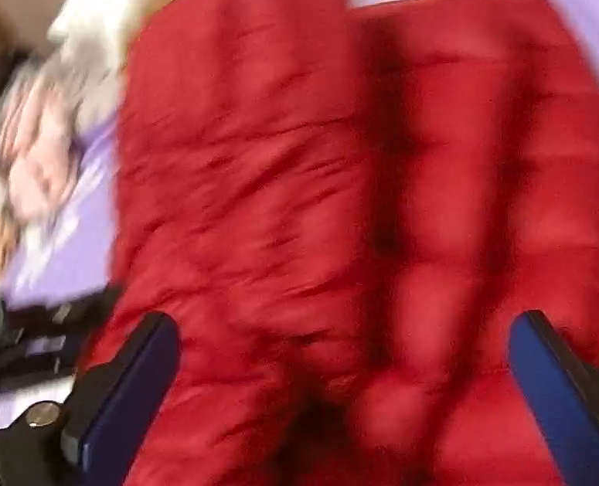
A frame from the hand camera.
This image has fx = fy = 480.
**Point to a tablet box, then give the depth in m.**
There isn't a tablet box in this view.

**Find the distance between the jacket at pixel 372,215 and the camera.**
About 0.149m.

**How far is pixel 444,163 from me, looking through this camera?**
About 0.152m.

